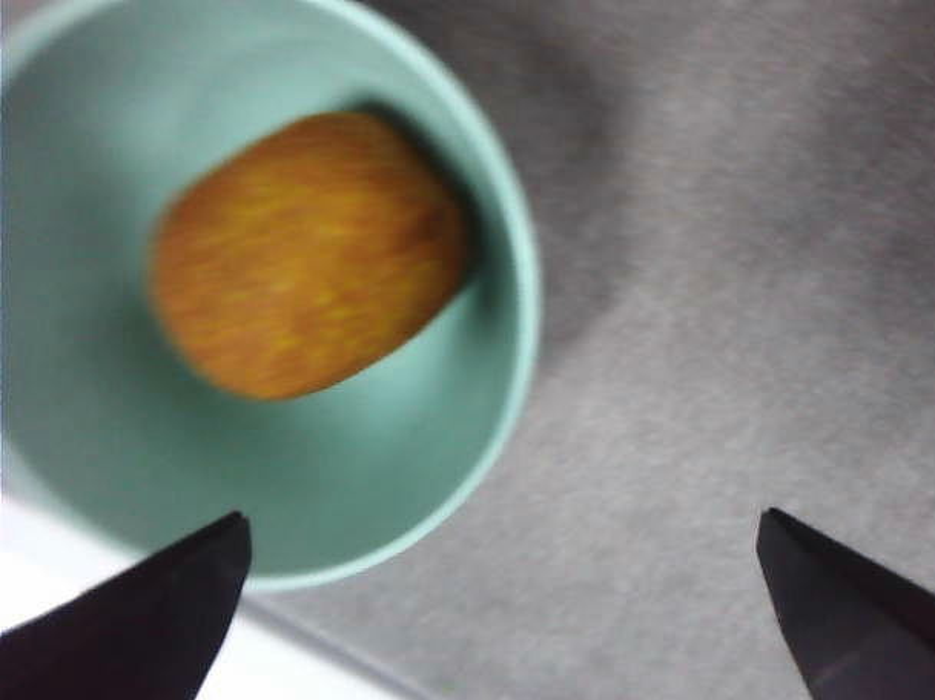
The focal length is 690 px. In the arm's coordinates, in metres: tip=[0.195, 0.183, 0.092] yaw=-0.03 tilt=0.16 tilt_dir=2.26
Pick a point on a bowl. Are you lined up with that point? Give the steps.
Bowl: at (131, 95)
Where the gripper would land: (533, 406)
Offset right in the picture ≈ -0.085 m
Offset up in the picture ≈ 0.076 m
Picture right, in the arm's axes = (cos(yaw), sin(yaw)) = (cos(-0.03), sin(-0.03)) = (1.000, -0.030)
Picture up, in the arm's axes = (-sin(yaw), cos(yaw)) = (0.030, 1.000)
Move = offset right × picture right + offset up × picture up = -0.085 × (1.000, -0.030) + 0.076 × (0.030, 1.000) = (-0.083, 0.079) m
Target = tip + move = (0.195, 0.183) + (-0.083, 0.079) = (0.112, 0.262) m
Distance to move = √((-0.083)² + 0.079²) = 0.115 m
Lined up (within 0.02 m)? 0.115 ≥ 0.02, so no
